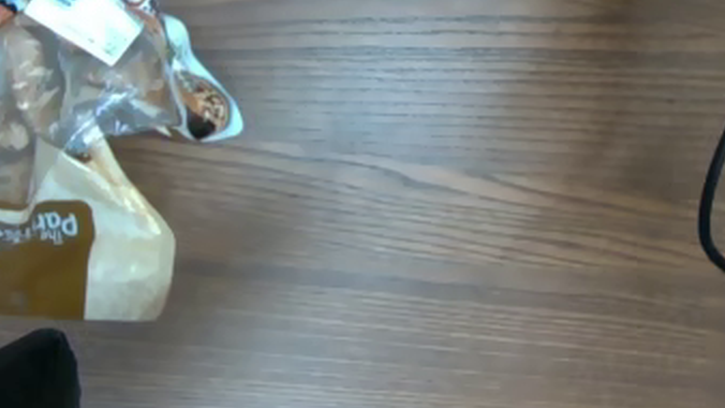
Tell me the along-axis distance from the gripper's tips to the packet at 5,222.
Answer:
For the fingertips to be even with the packet at 5,222, the arm must advance 21.6 centimetres.
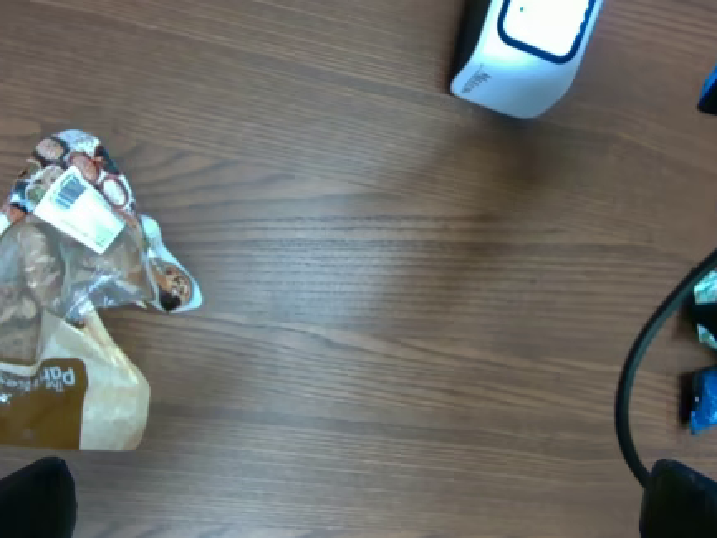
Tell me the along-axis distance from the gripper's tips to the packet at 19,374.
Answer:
For the fingertips to be even with the packet at 19,374, the arm must advance 21.8 centimetres.
